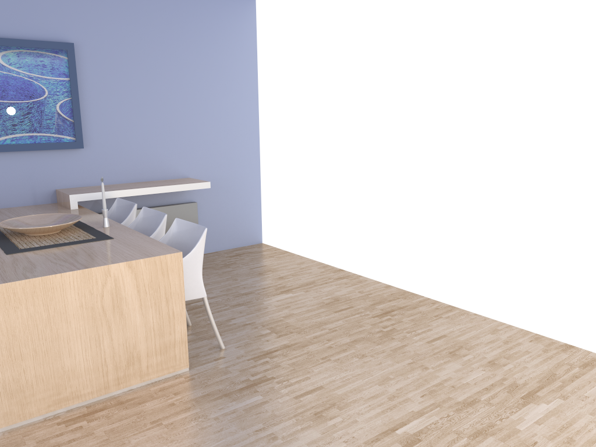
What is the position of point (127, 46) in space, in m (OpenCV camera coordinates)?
(-1.59, -1.64, 4.79)

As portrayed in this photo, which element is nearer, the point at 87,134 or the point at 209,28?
the point at 87,134

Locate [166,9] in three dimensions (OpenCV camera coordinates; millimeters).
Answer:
(-1267, -2055, 4960)

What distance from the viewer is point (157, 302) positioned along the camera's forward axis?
112 inches

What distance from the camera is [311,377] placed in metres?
2.92

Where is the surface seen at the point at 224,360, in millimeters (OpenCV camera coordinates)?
(-448, 834, 3141)

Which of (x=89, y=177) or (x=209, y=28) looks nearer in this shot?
(x=89, y=177)

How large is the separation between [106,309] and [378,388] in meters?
1.50

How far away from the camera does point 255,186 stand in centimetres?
589

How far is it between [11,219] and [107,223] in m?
0.61

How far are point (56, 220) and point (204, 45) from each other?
101 inches

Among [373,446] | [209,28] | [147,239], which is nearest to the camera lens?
[373,446]

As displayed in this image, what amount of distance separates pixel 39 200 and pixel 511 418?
4048 millimetres

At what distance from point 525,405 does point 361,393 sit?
0.83 m

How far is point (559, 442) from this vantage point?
2316 mm

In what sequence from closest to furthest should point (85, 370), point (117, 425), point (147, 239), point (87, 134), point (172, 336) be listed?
point (117, 425) < point (85, 370) < point (172, 336) < point (147, 239) < point (87, 134)

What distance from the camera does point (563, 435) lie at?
7.78 ft

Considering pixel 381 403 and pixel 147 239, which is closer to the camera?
pixel 381 403

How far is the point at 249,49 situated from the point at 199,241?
3163 millimetres

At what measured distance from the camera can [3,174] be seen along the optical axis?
14.2 feet

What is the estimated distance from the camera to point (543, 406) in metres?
2.60

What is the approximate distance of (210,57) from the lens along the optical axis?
5.32m

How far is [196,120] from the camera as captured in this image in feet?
17.5
